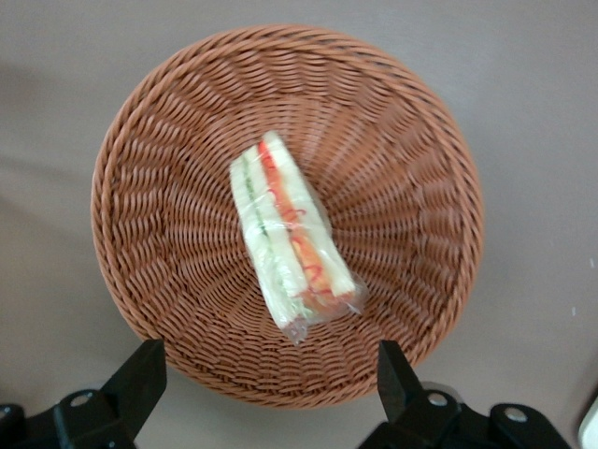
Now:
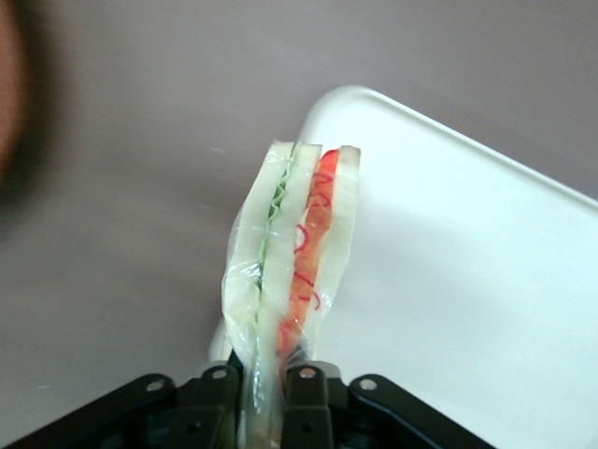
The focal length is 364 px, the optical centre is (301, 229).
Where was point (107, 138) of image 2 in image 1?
[492, 265]
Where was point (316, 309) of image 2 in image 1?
moved
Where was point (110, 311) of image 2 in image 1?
[475, 403]
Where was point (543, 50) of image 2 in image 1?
out of view
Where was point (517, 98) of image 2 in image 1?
out of view
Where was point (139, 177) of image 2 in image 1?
[516, 292]
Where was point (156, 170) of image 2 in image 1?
[533, 285]
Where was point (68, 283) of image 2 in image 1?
[439, 384]
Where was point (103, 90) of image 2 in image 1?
[493, 227]
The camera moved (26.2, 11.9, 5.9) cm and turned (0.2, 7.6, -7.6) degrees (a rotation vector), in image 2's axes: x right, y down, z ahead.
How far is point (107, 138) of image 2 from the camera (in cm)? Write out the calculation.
Same point in image 1: (492, 265)
Lens distortion: small
With the camera's turn undone = (492, 265) rotated by (-0.2, -7.6, 7.6) degrees = (428, 285)
Shift in x = 428 − 107 = 321 px
Pixels from centre = 428 − 301 = 127 px
Depth = (focal length × move right − pixels from centre × move ahead) / shift = (364 × 26.2 − 127 × 5.9) / 321 = (9536.8 − 749.3) / 321 = 8787.5 / 321 = 27.4 cm
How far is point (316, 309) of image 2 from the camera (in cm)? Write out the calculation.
Same point in image 1: it moved, so can't triangulate
Depth ≈ 14.2 cm
